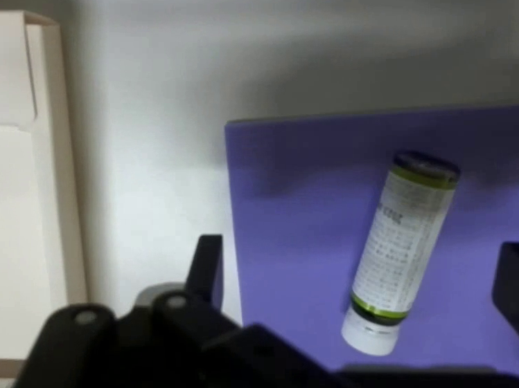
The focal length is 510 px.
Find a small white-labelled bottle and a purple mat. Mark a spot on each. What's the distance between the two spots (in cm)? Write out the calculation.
Small white-labelled bottle: pixel (402, 246), depth ≈ 19.1 cm
Purple mat: pixel (291, 225), depth ≈ 20.6 cm
Offset in the image plane ≈ 4.2 cm
Depth offset = 20.6 − 19.1 = 1.5 cm
Straight-line distance = √(offset in the image plane² + depth offset²) = √(4.2² + 1.5²) = 4.5 cm
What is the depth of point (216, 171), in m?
0.198
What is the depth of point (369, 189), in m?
0.200
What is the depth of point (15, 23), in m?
0.158
